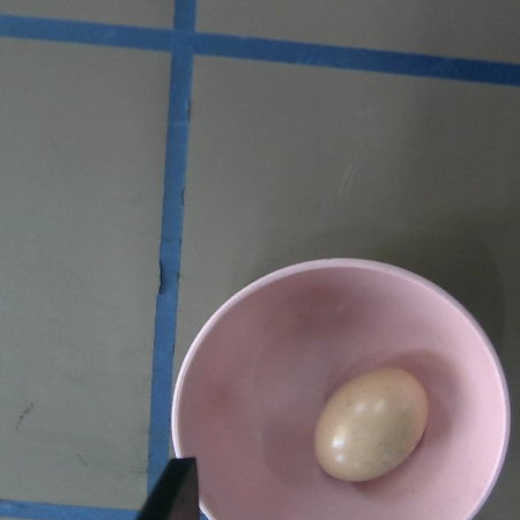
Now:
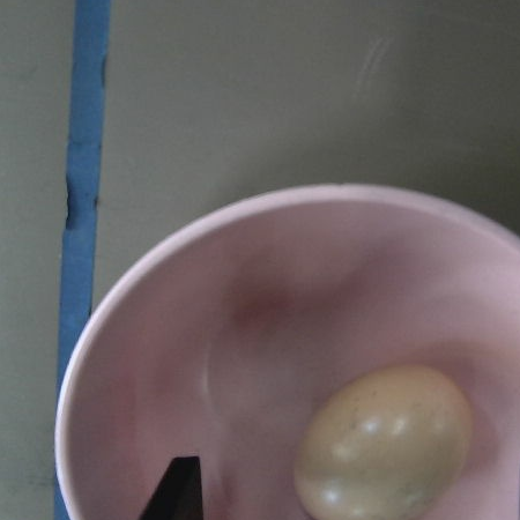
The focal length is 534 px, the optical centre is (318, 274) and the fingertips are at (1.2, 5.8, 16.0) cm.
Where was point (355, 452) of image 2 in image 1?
[352, 425]
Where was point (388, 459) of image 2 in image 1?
[373, 428]
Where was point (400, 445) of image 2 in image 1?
[380, 419]
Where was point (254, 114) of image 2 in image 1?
[276, 216]
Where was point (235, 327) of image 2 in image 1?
[270, 352]
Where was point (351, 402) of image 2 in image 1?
[348, 394]
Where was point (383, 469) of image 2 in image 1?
[369, 435]
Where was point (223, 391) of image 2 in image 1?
[265, 395]
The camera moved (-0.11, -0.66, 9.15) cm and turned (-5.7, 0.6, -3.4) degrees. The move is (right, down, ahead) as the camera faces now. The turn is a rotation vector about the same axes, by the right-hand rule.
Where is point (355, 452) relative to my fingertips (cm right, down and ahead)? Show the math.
Match in image 1: (352, 425)
Lens distortion: small
With the camera's turn undone = (352, 425) rotated by (5.7, -0.6, 3.4) degrees = (338, 371)
Parallax in y = 371 − 452 = -81 px
Pixels from centre = 371 − 274 = 97 px
Depth = (focal length × move down − pixels from centre × move ahead) / parallax = (534 × (-0.66) − 97 × 9.15) / (-81) = (-352.44 − 887.55) / (-81) = -1239.99 / (-81) = 15.3 cm
Right of the camera = (x − centre x) × depth / focal length = (355 − 318) × 15.3 / 534 = 1.1 cm
Down from the camera = (y − centre y) × depth / focal length = (452 − 274) × 15.3 / 534 = 5.1 cm
From the fingertips = (right, down, depth) − fingertips = (1.1, 5.1, 15.3) − (1.2, 5.8, 16.0) = (-0.1, -0.7, -0.7) cm
If I closed now, would that point be between the fingertips? yes
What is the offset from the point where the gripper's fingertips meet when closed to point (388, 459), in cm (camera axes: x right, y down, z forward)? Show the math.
Match in image 1: (373, 428)
Lens distortion: small
With the camera's turn undone = (373, 428) rotated by (5.7, -0.6, 3.4) degrees = (359, 375)
Parallax in y = 375 − 459 = -84 px
Pixels from centre = 375 − 274 = 101 px
Depth = (focal length × move down − pixels from centre × move ahead) / parallax = (534 × (-0.66) − 101 × 9.15) / (-84) = (-352.44 − 924.15) / (-84) = -1276.59 / (-84) = 15.2 cm
Right of the camera = (x − centre x) × depth / focal length = (388 − 318) × 15.2 / 534 = 2.0 cm
Down from the camera = (y − centre y) × depth / focal length = (459 − 274) × 15.2 / 534 = 5.3 cm
From the fingertips = (right, down, depth) − fingertips = (2.0, 5.3, 15.2) − (1.2, 5.8, 16.0) = (0.8, -0.5, -0.8) cm
If I closed now, would that point be between the fingertips? yes
